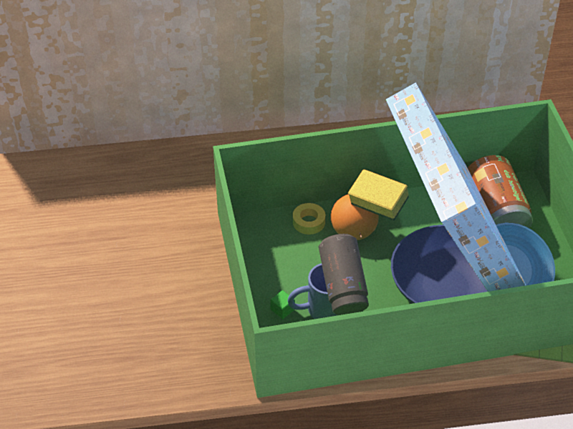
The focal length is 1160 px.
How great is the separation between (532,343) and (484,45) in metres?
0.656

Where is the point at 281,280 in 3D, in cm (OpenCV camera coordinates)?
(-0.8, 11.3, 198.2)

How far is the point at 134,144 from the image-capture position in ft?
7.253

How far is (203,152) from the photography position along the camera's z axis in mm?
2196

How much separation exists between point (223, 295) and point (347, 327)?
0.304 meters

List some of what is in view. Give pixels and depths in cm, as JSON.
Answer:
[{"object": "jar", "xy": [501, 190], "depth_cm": 200.2}, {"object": "cube", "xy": [281, 304], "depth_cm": 191.0}]

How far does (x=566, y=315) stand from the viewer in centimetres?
182.6

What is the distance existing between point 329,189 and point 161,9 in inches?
17.40

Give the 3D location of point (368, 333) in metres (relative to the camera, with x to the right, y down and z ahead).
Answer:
(0.124, 0.180, 1.756)

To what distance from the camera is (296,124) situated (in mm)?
2332

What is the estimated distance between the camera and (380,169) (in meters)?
2.076

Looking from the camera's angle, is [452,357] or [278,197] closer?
[452,357]

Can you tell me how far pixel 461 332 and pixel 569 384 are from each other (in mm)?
1160

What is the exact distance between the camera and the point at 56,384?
6.052 feet

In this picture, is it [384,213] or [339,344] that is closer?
[339,344]

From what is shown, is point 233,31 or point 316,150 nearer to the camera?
point 316,150

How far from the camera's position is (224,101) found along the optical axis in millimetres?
2263

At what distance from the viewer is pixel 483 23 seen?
220.3 centimetres
